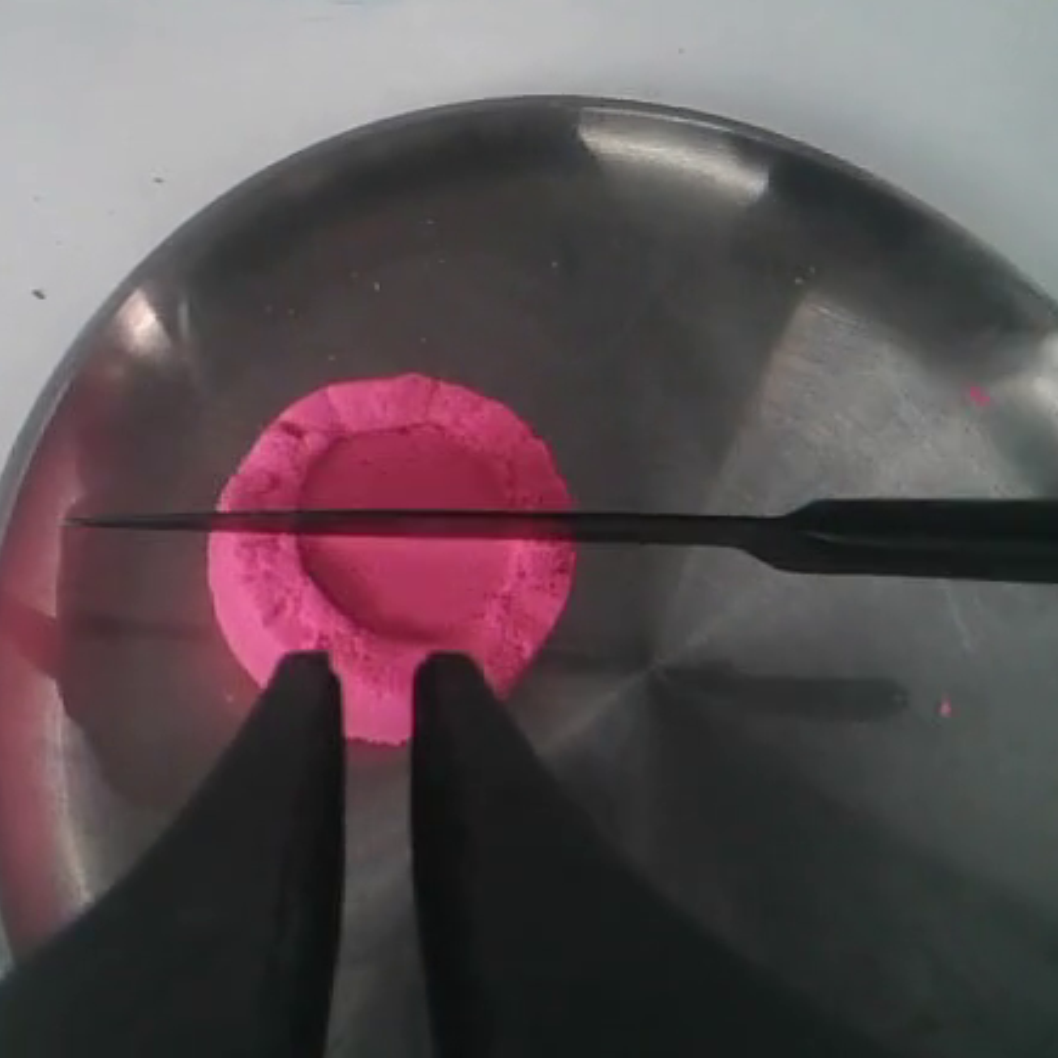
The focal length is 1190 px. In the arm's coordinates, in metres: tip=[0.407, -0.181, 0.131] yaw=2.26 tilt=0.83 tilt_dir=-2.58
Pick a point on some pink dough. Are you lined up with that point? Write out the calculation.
Pink dough: pixel (412, 439)
Where the gripper would land if it went straight down: (283, 864)
Error right in the image ~ 0.019 m
Error up in the image ~ 0.072 m
Image right, in the arm's axes = (cos(yaw), sin(yaw)) = (cos(2.26), sin(2.26)) = (-0.636, 0.772)
Image up, in the arm's axes = (-sin(yaw), cos(yaw)) = (-0.772, -0.636)
Move = error right * image right + error up * image up = 0.019 * (-0.636, 0.772) + 0.072 * (-0.772, -0.636) = (-0.068, -0.031) m
Goal = tip + move = (0.407, -0.181) + (-0.068, -0.031) = (0.339, -0.212) m
Distance to move = sqrt((-0.068)**2 + (-0.031)**2) = 0.075 m
Lined up (within 0.02 m)? 0.075 >= 0.02, so no
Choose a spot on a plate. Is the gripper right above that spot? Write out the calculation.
Plate: pixel (879, 777)
Where the gripper would land if it went straight down: (283, 864)
Error right in the image ~ 0.120 m
Error up in the image ~ 0.019 m
Image right, in the arm's axes = (cos(yaw), sin(yaw)) = (cos(2.26), sin(2.26)) = (-0.636, 0.772)
Image up, in the arm's axes = (-sin(yaw), cos(yaw)) = (-0.772, -0.636)
Move = error right * image right + error up * image up = 0.120 * (-0.636, 0.772) + 0.019 * (-0.772, -0.636) = (-0.091, 0.081) m
Goal = tip + move = (0.407, -0.181) + (-0.091, 0.081) = (0.316, -0.100) m
Distance to move = sqrt((-0.091)**2 + 0.081**2) = 0.122 m
Lined up (within 0.02 m)? 0.122 >= 0.02, so no
